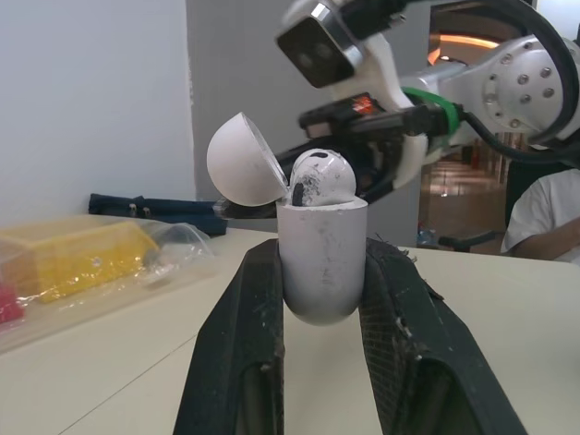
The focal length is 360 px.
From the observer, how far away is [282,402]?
0.200 ft

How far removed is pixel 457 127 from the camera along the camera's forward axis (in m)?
0.239

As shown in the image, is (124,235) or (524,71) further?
(124,235)

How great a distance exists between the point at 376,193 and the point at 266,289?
16.3 cm

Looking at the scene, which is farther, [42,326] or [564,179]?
[564,179]

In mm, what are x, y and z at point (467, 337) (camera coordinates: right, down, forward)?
(31, 21, 62)

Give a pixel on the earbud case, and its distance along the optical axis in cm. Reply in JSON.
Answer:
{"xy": [320, 265], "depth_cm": 7.8}

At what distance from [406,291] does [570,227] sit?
1107mm

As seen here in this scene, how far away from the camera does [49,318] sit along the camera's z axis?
1.206 feet

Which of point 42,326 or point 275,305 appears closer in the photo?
point 275,305

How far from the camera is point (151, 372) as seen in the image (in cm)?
28.3

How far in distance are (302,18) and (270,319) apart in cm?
16.6

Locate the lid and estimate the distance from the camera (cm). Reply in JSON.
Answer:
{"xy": [245, 172], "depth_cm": 9.0}

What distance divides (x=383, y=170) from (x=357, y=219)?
0.484 ft

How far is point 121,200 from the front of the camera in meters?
0.615

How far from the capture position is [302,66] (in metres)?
0.203

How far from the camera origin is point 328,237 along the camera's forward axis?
77mm

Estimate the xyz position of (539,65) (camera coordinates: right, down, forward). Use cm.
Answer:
(15.8, -9.6, 22.5)

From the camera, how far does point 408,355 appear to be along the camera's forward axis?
60 millimetres
